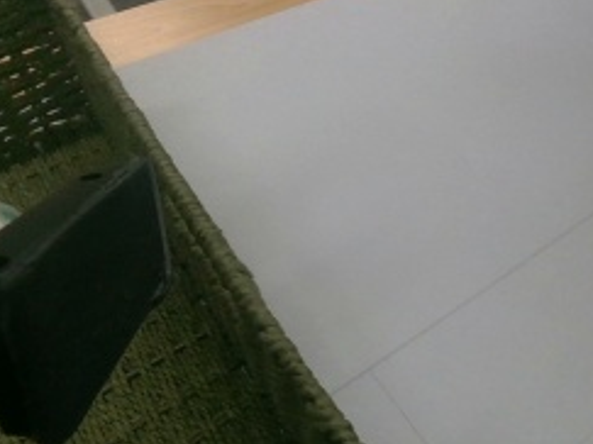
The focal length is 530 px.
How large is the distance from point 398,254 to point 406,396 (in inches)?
3.43

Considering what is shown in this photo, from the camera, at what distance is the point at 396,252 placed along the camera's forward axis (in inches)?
12.49

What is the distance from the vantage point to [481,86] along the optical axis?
0.409 metres

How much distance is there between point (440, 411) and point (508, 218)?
13.8 cm

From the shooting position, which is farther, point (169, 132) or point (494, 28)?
point (494, 28)

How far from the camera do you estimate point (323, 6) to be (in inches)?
18.72

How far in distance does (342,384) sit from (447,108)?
229 millimetres

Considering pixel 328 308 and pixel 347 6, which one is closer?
pixel 328 308

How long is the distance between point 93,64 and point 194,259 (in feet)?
0.317

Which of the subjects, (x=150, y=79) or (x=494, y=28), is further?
(x=494, y=28)

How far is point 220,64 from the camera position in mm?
424

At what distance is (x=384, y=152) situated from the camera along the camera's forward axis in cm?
36.8

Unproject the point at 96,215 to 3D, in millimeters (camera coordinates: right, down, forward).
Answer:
(-29, -1, 79)

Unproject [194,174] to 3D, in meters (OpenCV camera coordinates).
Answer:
(-0.066, -0.031, 0.355)

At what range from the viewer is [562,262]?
0.311 meters

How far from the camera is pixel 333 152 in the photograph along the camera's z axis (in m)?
0.368

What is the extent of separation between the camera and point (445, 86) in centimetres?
40.9
